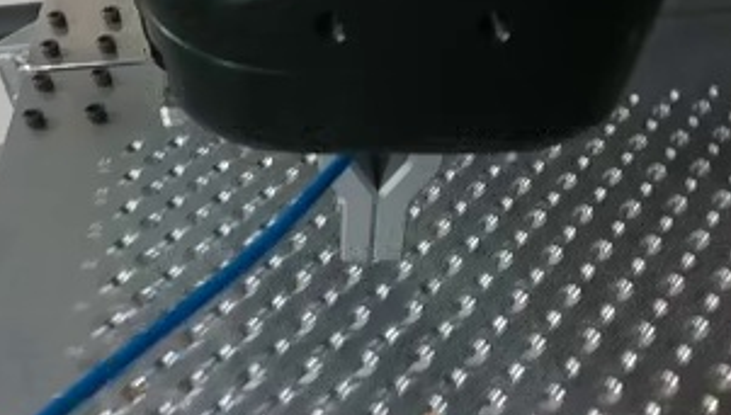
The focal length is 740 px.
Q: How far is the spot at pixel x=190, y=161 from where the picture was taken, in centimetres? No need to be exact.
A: 33 centimeters
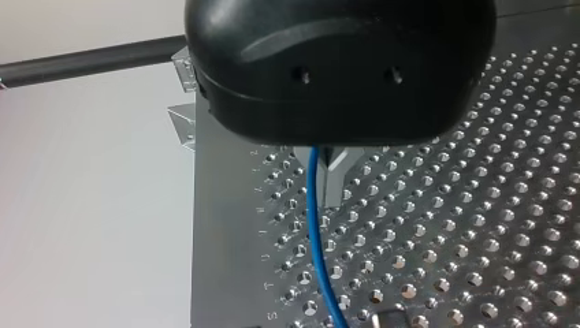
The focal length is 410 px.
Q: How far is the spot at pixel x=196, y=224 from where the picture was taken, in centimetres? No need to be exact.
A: 30 centimeters
